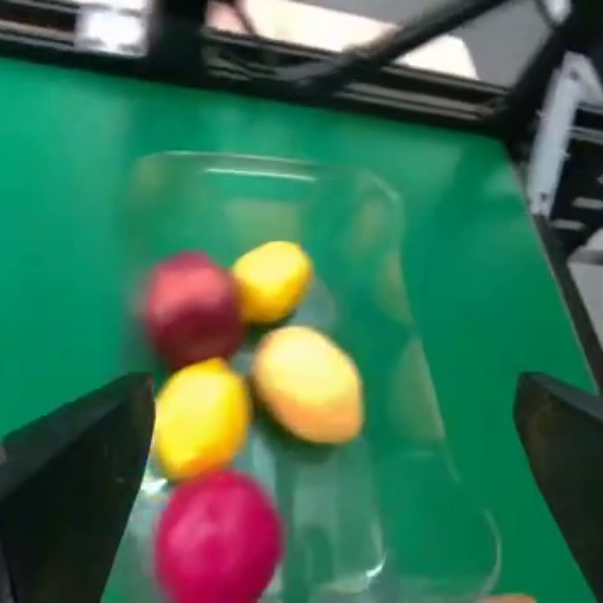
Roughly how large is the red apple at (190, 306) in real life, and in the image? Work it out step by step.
Real size ≈ 6.8 cm
Opposite edges: (179, 253), (201, 359)
Size in the image = sqrt((201 - 179)^2 + (359 - 253)^2) = 108 px
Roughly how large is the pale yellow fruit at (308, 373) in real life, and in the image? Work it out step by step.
Real size ≈ 6.8 cm
Opposite edges: (308, 329), (308, 439)
Size in the image = 439 - 329 = 110 px
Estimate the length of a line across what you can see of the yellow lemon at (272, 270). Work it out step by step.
Real size ≈ 5.4 cm
Opposite edges: (265, 243), (285, 317)
Size in the image = sqrt((285 - 265)^2 + (317 - 243)^2) = 77 px
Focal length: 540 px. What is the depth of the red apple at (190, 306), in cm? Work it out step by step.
Depth = focal length * real size / size in the image = 540 * 6.8 / 108 = 34.0 cm
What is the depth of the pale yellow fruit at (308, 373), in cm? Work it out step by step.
Depth = focal length * real size / size in the image = 540 * 6.8 / 110 = 33.4 cm
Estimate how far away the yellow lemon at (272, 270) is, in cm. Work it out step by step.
Depth = focal length * real size / size in the image = 540 * 5.4 / 77 = 37.9 cm
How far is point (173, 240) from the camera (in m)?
0.42
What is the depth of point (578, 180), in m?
0.66
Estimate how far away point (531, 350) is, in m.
0.46
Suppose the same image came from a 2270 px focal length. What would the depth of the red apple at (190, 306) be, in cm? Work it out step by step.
Depth = focal length * real size / size in the image = 2270 * 6.8 / 108 = 142.9 cm
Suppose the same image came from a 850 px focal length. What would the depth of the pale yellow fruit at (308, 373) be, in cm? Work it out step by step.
Depth = focal length * real size / size in the image = 850 * 6.8 / 110 = 52.5 cm
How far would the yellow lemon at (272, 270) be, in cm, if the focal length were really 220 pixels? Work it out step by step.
Depth = focal length * real size / size in the image = 220 * 5.4 / 77 = 15.4 cm
